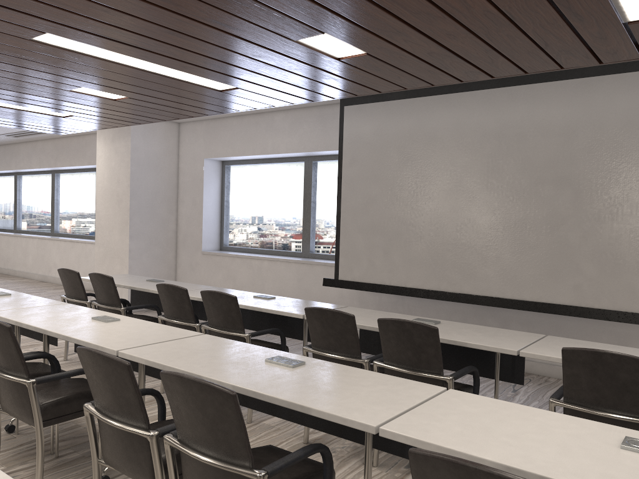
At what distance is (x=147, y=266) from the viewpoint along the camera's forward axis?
8.46m

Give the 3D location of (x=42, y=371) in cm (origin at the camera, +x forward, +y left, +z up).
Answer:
(338, 169, -80)

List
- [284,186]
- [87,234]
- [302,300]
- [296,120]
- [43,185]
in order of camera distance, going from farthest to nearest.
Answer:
[43,185] → [87,234] → [284,186] → [296,120] → [302,300]

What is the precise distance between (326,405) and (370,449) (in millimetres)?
337

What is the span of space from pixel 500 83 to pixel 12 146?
438 inches

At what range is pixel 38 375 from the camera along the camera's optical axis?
131 inches

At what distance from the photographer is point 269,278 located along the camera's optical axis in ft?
25.2

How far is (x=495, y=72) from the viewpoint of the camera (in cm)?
359

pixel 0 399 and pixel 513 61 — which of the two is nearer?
pixel 0 399

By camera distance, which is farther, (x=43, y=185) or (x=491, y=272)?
(x=43, y=185)

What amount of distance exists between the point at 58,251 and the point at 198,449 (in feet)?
34.0

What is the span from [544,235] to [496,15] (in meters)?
2.70

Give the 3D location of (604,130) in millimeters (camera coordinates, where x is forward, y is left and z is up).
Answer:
(4548, -2346, 897)

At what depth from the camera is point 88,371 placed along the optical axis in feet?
7.46

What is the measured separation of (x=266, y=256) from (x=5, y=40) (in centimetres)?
488

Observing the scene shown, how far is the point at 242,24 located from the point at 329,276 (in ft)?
14.9

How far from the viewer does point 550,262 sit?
190 inches

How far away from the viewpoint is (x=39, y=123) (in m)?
6.29

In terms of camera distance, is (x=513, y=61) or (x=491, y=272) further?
(x=491, y=272)

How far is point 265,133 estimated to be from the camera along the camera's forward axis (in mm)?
7687

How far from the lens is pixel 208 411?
72.8 inches

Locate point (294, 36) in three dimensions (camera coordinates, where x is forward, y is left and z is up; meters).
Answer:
(3.01, 0.14, 1.11)

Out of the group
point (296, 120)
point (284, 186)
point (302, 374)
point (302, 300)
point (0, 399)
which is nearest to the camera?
point (302, 374)
